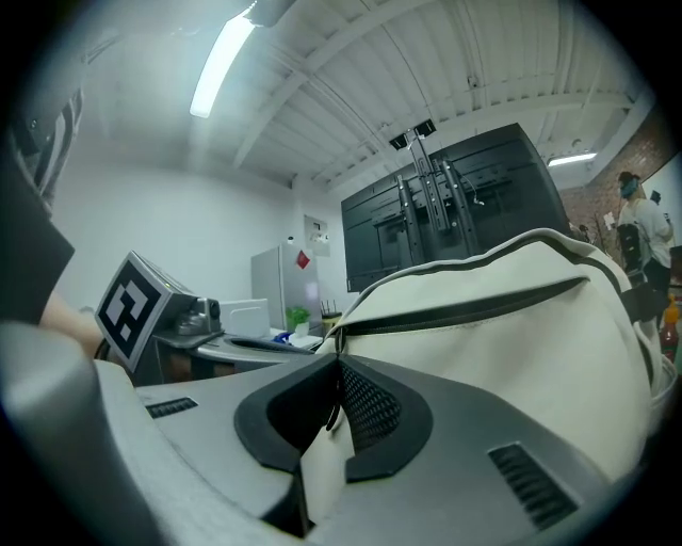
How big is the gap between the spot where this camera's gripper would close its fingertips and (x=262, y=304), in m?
0.942

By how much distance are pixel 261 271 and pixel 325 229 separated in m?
1.286

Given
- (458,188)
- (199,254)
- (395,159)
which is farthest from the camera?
(395,159)

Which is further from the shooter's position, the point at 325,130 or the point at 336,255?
the point at 336,255

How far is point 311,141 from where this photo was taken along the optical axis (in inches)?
68.61

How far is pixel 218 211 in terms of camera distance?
153.9cm

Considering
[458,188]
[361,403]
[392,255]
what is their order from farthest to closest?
[392,255] → [458,188] → [361,403]

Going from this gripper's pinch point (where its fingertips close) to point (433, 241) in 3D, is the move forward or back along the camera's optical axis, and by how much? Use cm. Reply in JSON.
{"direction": "forward", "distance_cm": 55.6}

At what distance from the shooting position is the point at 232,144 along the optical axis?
147.3 centimetres

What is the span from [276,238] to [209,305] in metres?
2.095

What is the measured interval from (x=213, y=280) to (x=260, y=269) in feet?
1.727

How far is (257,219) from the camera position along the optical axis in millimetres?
1881

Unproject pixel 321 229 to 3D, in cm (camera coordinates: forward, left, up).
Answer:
(243.7, 30.3, 67.1)

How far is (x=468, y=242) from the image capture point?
1.594 ft

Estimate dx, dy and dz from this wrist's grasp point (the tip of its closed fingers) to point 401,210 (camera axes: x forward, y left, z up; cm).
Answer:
(60.8, -29.5, 35.1)

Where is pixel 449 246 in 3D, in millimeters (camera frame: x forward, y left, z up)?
(609, -464, 112)

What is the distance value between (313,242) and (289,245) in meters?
0.816

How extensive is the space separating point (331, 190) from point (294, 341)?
8.271 ft

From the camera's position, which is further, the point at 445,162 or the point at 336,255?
the point at 336,255

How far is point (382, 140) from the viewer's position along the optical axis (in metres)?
1.793

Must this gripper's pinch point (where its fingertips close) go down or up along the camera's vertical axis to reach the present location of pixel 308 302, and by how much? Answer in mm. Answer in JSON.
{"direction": "down", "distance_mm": 247}

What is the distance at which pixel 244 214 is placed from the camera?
5.791 ft

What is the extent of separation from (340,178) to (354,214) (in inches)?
72.71

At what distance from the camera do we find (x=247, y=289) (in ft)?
5.501

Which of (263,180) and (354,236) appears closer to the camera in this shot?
(354,236)

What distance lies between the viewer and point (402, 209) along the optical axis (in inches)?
27.54

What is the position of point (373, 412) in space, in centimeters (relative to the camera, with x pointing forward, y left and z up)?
(6.9, -1.7, -7.4)
